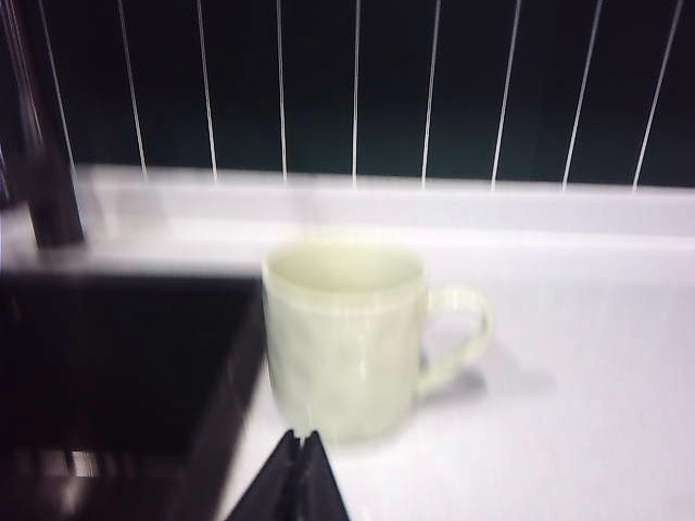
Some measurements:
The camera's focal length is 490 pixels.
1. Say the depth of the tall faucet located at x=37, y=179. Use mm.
Approximately 451 millimetres.
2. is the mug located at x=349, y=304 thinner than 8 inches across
Yes.
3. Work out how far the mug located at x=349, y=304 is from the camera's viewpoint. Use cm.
Approximately 23.6 centimetres.
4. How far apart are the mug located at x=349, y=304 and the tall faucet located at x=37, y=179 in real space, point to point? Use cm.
Approximately 36.9 centimetres.
